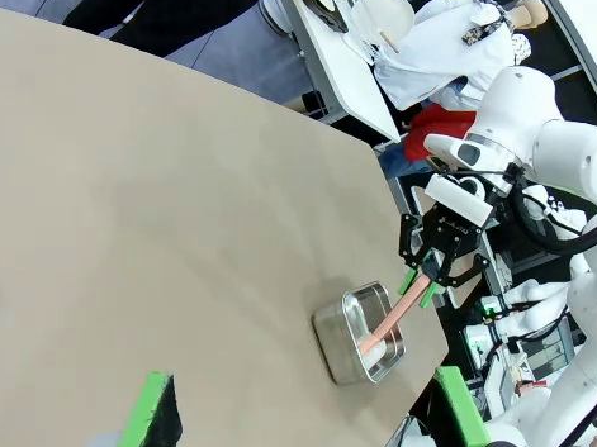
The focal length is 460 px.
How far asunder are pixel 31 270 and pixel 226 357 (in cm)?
21.1

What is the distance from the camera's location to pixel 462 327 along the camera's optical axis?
6.612 ft

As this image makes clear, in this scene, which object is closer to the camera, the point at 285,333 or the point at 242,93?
the point at 285,333

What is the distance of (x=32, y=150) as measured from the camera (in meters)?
0.33

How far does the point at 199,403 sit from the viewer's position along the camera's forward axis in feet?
1.24

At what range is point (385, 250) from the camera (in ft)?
3.21

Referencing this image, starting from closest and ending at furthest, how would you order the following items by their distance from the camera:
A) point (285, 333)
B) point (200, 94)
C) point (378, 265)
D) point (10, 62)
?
point (10, 62)
point (285, 333)
point (200, 94)
point (378, 265)

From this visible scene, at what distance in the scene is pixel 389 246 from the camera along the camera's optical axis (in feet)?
3.32

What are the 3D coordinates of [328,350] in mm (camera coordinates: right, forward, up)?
(39, 579, -163)

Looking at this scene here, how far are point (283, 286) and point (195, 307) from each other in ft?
0.55

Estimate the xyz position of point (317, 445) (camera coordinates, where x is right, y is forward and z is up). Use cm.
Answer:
(2.2, 49.6, -25.9)

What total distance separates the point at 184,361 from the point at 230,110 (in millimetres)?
377

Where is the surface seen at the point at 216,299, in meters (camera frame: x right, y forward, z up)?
(-0.083, 0.455, -0.076)

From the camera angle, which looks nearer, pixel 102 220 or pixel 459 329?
pixel 102 220

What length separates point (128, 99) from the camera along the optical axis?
45.5cm

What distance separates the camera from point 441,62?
1830 millimetres

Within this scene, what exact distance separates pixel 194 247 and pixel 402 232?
0.28 m

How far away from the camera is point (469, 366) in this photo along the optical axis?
6.378 ft

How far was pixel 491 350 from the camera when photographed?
202.1cm

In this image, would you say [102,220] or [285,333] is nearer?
[102,220]

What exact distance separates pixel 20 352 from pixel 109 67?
313 millimetres

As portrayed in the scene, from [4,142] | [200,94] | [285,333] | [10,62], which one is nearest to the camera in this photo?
[4,142]

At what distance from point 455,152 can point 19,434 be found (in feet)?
1.68
